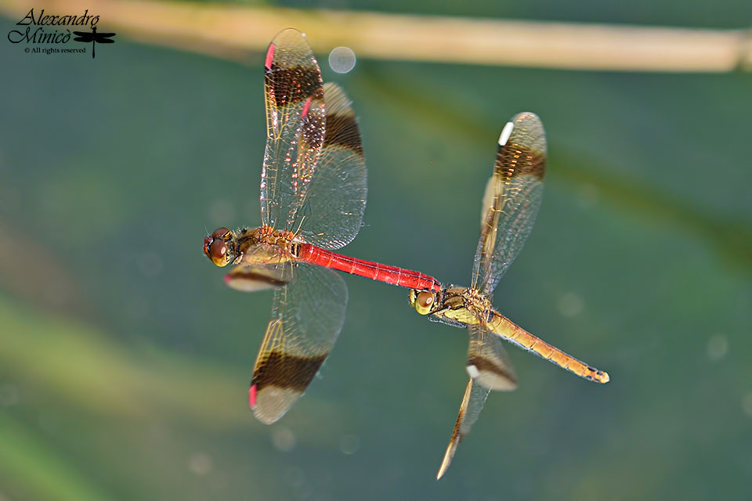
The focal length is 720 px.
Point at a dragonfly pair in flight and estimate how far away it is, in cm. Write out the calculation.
Position in the image: (335, 217)
Opposite edges: (263, 160), (608, 380)
Size in the image = √((608 - 263)² + (380 - 160)²) = 409 px
Real size ≈ 5.4 cm
Distance from the camera = focal length × real size / size in the image = 720 × 5.4 / 409 = 9.5 cm
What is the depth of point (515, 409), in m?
0.113
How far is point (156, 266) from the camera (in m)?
0.118
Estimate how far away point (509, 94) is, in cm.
12.5
